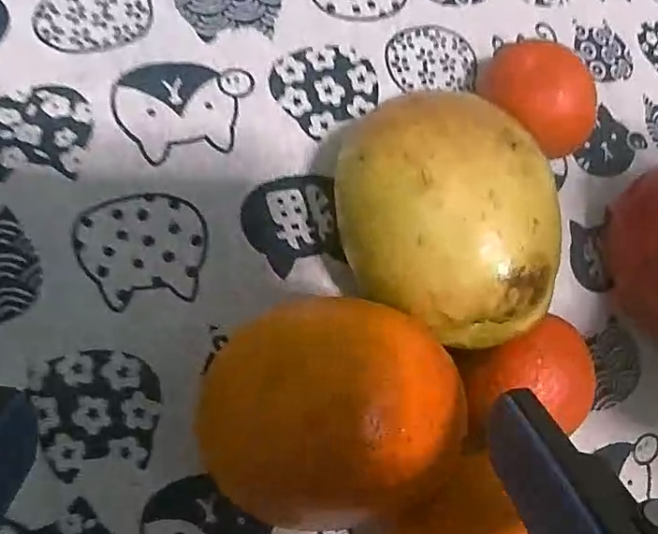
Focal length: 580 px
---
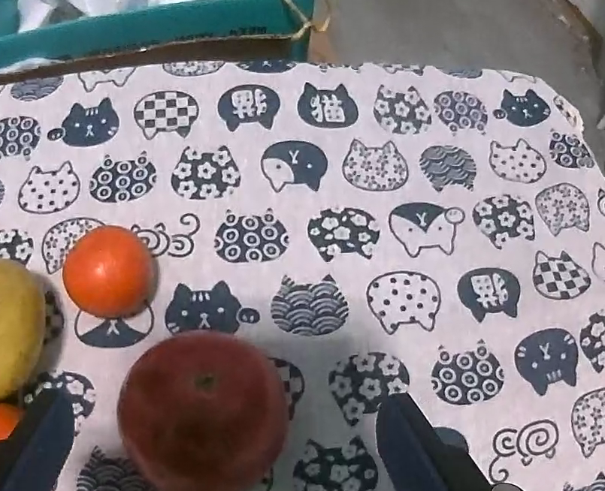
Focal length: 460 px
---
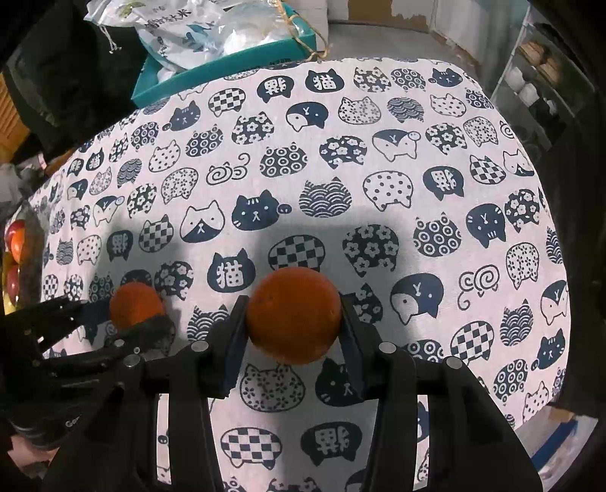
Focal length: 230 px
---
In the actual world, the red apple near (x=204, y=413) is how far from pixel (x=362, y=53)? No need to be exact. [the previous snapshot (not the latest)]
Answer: About 965 millimeters, straight-line.
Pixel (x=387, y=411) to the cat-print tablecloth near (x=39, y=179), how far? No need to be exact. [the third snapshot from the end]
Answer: Roughly 119 millimeters in a straight line.
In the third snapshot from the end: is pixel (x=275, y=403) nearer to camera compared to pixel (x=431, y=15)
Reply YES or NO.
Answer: YES.
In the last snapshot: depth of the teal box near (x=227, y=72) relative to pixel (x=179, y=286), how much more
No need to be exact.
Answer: Roughly 136 millimeters farther from the camera.
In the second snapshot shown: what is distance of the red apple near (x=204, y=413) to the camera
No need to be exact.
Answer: It's about 152 millimeters away.
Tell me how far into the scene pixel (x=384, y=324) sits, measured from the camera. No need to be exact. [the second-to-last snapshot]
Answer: The camera is 239 millimeters from pixel (x=384, y=324).
